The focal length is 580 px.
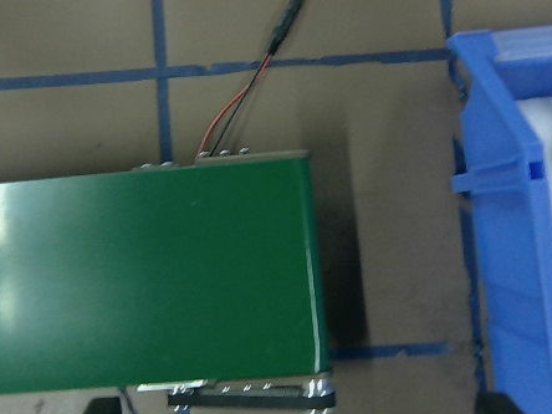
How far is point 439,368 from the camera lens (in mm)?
468

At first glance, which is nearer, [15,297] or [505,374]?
[15,297]

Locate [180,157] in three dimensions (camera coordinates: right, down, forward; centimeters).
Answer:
(-7.7, -4.1, 46.8)

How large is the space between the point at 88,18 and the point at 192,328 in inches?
10.57

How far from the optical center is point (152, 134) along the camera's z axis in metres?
0.468

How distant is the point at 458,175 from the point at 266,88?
0.543 feet

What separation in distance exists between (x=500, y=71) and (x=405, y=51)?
8.6cm

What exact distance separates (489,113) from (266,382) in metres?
0.235

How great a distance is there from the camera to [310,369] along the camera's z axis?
395 millimetres

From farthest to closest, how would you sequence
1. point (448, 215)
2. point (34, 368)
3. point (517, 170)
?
point (448, 215) > point (34, 368) > point (517, 170)

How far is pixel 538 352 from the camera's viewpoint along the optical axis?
14.52 inches

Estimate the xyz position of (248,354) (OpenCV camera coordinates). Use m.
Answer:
(-0.019, 0.101, 0.396)

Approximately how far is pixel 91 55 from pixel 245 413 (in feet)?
1.042

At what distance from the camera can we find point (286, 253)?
40.0cm

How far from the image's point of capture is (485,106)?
397 millimetres

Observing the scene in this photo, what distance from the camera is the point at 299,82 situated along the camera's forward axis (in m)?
0.470

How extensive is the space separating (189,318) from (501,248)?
22.2cm

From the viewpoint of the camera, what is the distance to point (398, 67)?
0.471 metres

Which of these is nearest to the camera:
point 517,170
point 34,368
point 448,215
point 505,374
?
point 517,170

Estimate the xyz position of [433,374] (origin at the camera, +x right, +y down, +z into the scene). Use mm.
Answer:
(125, 134, 468)

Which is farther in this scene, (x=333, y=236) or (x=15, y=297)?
(x=333, y=236)

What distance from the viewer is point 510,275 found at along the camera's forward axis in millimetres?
401
